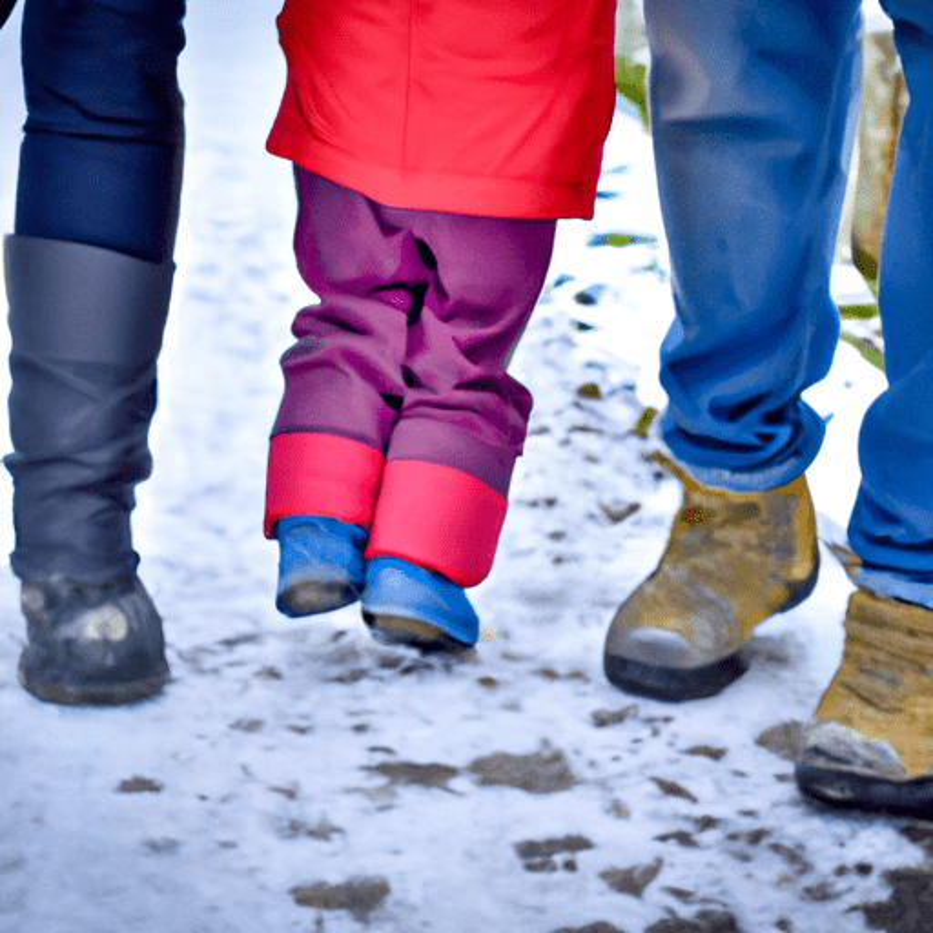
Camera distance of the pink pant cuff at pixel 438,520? 4.8 feet.
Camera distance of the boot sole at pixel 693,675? 4.6 feet.
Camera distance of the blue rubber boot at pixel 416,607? 4.6 feet.
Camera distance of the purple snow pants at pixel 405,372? 5.0 feet.
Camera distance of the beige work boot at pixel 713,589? 4.8 feet.
